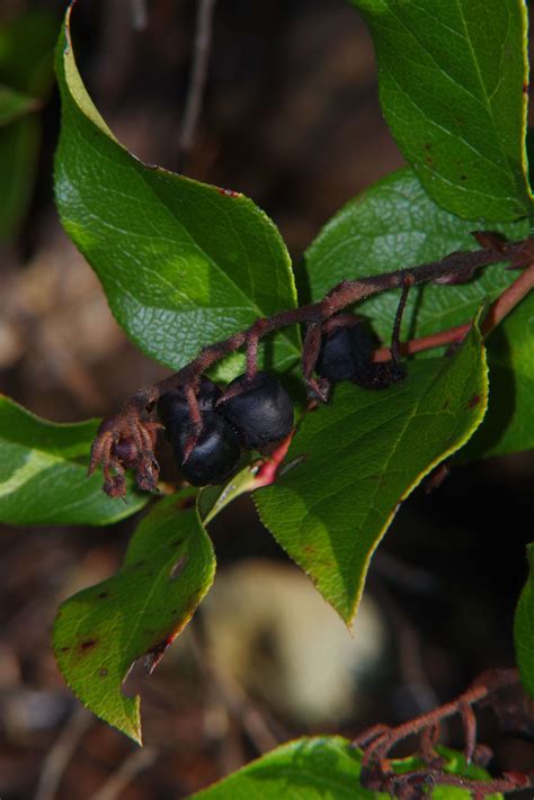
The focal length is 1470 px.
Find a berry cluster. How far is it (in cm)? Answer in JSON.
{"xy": [261, 405], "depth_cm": 18.7}
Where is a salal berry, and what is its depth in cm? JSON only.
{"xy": [258, 410], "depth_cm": 18.7}
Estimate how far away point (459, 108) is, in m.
0.195
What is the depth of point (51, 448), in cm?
22.1
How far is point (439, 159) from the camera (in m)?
0.204
